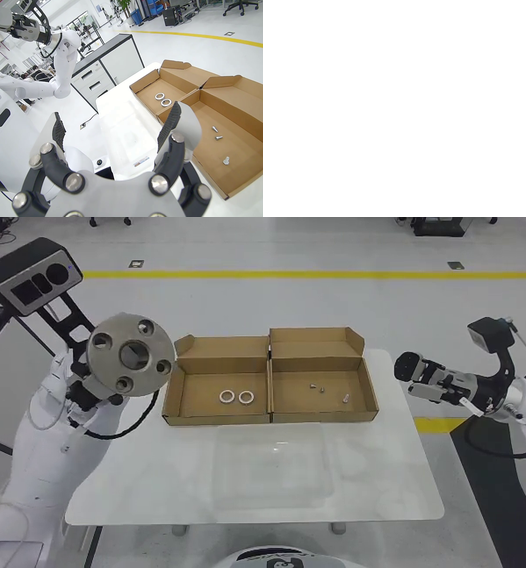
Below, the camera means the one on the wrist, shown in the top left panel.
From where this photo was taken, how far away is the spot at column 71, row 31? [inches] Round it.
16 in
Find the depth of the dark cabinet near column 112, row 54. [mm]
931 mm
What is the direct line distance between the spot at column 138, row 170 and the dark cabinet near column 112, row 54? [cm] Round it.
87 cm
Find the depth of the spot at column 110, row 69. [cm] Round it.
101 cm
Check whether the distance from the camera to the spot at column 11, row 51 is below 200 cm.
no
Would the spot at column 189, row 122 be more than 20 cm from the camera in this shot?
no
